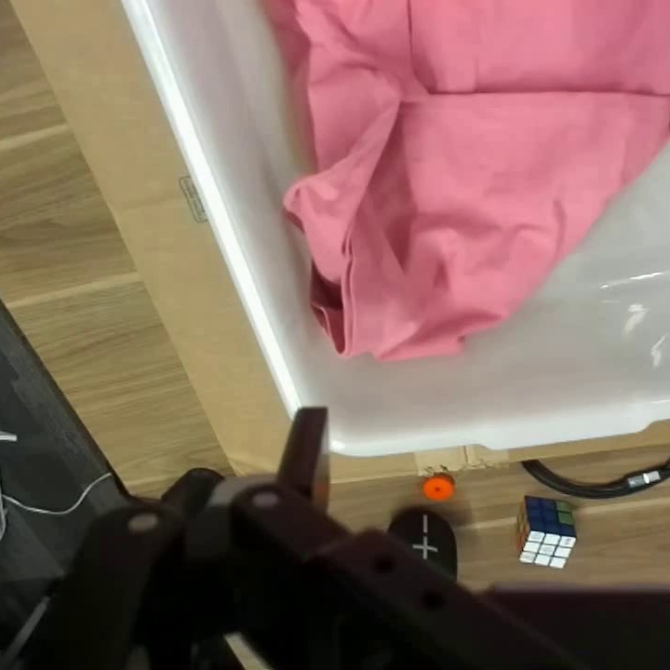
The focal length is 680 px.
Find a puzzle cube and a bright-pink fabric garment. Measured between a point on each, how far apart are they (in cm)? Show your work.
Puzzle cube: pixel (545, 515), depth ≈ 84.5 cm
Bright-pink fabric garment: pixel (496, 108), depth ≈ 33.3 cm
Gap across the image ≈ 36.1 cm
Depth gap = 84.5 - 33.3 = 51.2 cm
Straight-line distance = √(gap across the image² + depth gap²) = √(36.1² + 51.2²) = 62.6 cm
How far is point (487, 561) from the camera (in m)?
0.94
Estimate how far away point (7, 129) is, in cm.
65.3
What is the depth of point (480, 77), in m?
0.33
